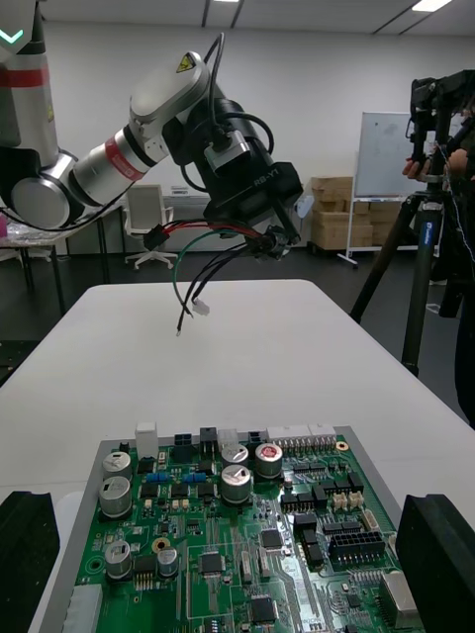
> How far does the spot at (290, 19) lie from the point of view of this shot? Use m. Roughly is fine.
About 4.4 m.
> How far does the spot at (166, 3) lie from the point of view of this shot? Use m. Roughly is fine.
About 4.1 m.
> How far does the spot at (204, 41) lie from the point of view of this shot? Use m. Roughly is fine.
About 4.6 m.
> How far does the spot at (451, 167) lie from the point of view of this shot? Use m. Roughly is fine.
About 0.9 m.
